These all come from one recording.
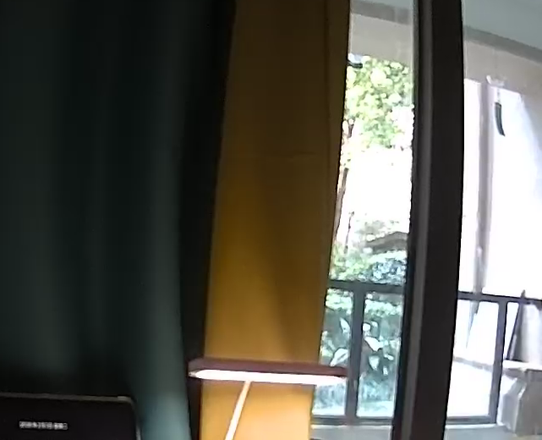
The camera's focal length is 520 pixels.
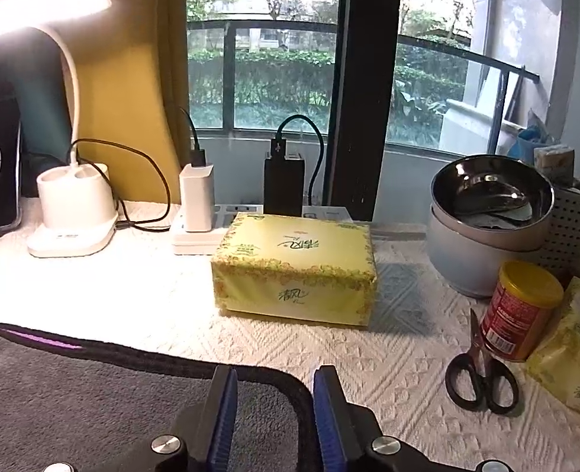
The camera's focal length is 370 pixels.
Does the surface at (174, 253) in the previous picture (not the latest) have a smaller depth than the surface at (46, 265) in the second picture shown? no
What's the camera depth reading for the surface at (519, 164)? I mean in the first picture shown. about 1526 mm
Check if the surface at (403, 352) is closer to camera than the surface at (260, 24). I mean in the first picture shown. no
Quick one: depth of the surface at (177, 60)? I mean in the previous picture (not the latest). about 613 mm
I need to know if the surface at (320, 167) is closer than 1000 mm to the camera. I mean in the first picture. yes
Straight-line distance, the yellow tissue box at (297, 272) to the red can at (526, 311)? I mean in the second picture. about 172 mm
